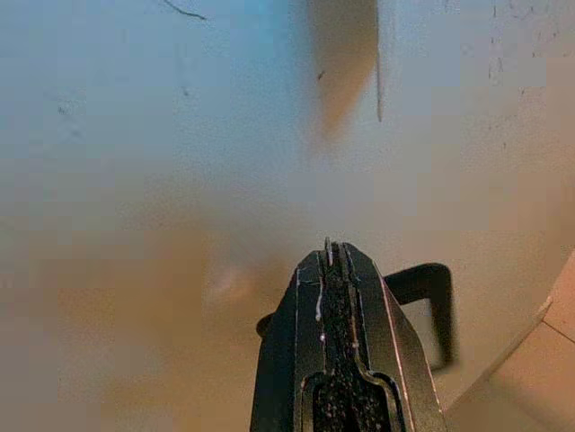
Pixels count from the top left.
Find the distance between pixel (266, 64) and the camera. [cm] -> 9.6 cm
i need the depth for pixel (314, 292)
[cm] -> 8.3 cm
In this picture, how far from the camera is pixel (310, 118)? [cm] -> 11.2 cm
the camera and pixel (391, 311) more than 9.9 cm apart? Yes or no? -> no
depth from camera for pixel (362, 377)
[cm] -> 6.7 cm
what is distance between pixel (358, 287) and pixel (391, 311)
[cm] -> 0.9 cm
